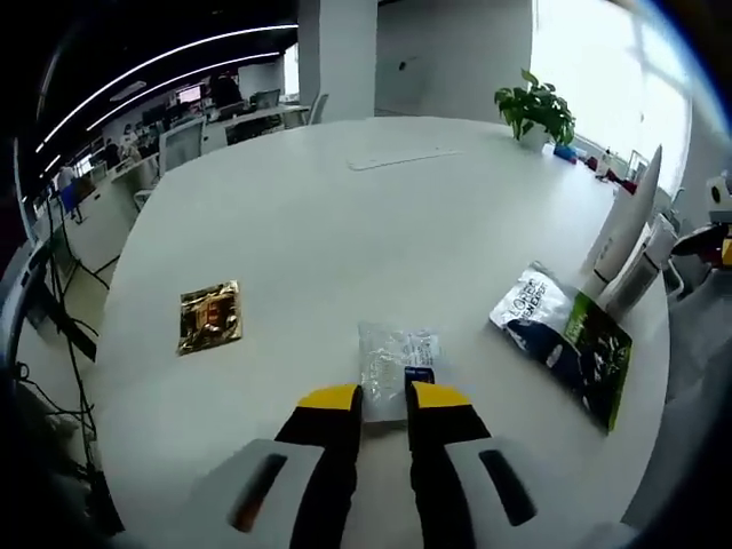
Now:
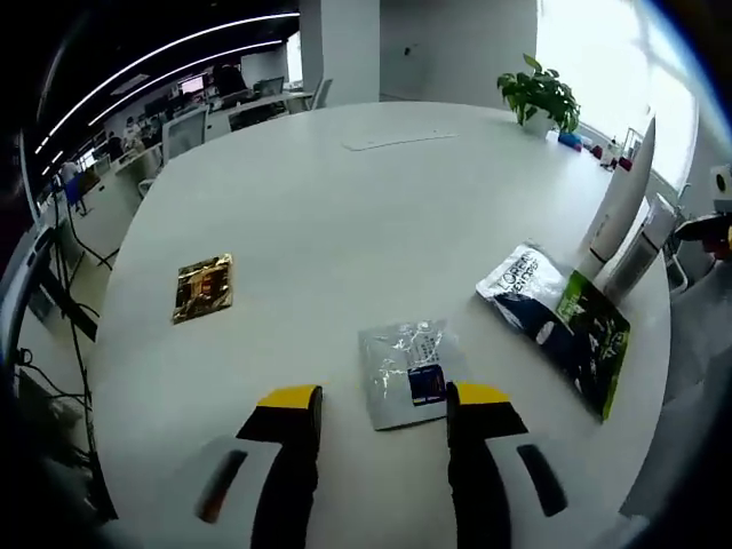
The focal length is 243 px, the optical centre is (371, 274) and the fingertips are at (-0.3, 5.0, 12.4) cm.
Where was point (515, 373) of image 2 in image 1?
[525, 396]
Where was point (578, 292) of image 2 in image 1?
[583, 313]
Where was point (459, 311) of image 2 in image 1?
[472, 340]
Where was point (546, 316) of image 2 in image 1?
[554, 339]
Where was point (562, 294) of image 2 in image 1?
[568, 316]
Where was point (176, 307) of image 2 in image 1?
[181, 337]
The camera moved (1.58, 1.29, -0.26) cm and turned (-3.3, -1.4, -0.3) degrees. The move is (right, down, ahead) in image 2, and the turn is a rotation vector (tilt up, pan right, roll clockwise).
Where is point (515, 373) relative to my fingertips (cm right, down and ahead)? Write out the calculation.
In image 1: (525, 396)
Lens distortion: too large to triangulate
Estimated depth: about 13.0 cm
Right of the camera: about 9.5 cm
Down from the camera: about 6.5 cm
From the fingertips = (right, down, depth) - fingertips = (9.5, 6.5, 13.0) - (-0.3, 5.0, 12.4) = (9.8, 1.5, 0.6) cm
Between the fingers? no
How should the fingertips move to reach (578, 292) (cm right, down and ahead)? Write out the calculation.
In image 1: (583, 313)
Lens distortion: too large to triangulate
Estimated depth: about 16.5 cm
Right of the camera: about 19.5 cm
Down from the camera: about 1.7 cm
From the fingertips = (right, down, depth) - fingertips = (19.5, 1.7, 16.5) - (-0.3, 5.0, 12.4) = (19.8, -3.3, 4.1) cm
Between the fingers? no
